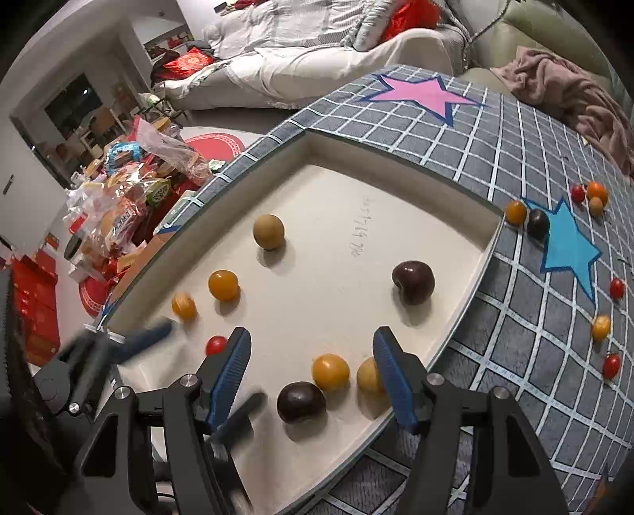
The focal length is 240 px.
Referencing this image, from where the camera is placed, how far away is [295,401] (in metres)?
0.12

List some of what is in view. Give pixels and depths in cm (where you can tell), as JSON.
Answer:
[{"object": "dark plum", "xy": [301, 402], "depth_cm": 11.8}, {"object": "yellow fruit", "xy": [370, 374], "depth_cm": 11.8}, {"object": "blue star", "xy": [570, 246]}, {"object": "pink star", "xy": [419, 93], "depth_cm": 30.5}, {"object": "blanket", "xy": [562, 91]}, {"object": "orange fruit", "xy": [330, 371], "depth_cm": 12.5}]

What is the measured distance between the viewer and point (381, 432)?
0.12 meters

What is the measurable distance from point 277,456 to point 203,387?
9.3 cm

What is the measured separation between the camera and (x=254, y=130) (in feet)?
4.56

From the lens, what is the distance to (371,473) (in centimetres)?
10.8

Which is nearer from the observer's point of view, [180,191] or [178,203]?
[178,203]

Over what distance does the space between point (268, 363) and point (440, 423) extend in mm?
123

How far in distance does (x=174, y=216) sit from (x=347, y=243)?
7.90 inches

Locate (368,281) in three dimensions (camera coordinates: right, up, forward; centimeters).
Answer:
(4.0, -0.7, 16.7)

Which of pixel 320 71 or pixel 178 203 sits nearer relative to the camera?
pixel 178 203

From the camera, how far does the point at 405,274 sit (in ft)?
0.47

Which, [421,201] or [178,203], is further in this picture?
[178,203]

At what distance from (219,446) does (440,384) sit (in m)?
0.10

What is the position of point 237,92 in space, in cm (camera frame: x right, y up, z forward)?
(-48.1, 117.7, 123.5)

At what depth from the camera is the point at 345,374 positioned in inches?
5.01

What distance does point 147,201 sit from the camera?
1.544 ft

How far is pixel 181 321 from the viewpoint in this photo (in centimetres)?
18.3
